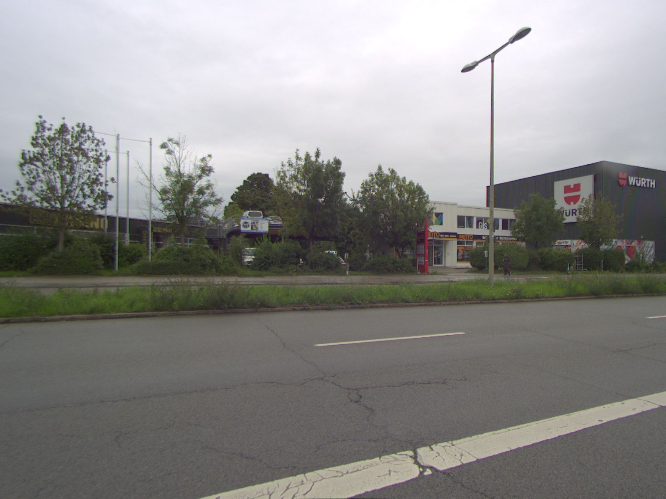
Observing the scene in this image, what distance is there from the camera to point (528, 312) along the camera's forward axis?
35.6ft

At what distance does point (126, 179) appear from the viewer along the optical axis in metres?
29.4

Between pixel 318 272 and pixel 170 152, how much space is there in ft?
39.9

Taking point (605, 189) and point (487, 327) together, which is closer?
point (487, 327)

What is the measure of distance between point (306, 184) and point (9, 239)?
17800mm

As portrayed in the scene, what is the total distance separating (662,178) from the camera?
51.8 metres

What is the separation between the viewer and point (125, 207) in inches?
1156

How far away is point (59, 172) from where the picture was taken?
22.8 metres

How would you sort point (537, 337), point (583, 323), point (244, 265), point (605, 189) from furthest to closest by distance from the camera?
point (605, 189)
point (244, 265)
point (583, 323)
point (537, 337)

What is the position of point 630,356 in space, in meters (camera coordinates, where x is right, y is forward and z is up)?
(4.64, 6.19, -1.60)

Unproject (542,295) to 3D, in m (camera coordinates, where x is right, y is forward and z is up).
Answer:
(7.07, 13.51, -1.47)

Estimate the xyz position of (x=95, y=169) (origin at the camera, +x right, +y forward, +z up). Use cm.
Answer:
(-1534, 2725, 498)

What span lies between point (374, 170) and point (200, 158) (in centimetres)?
1311

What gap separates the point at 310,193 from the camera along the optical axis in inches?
1125

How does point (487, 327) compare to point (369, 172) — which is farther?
point (369, 172)

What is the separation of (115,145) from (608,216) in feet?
145

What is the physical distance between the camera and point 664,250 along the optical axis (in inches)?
2036

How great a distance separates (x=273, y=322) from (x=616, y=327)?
24.7 feet

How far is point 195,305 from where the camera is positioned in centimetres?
939

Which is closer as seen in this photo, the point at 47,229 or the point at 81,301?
the point at 81,301

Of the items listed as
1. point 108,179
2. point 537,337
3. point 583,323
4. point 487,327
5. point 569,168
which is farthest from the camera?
point 569,168

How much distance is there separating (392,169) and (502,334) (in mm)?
27097

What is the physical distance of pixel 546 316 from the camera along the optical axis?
10.2m
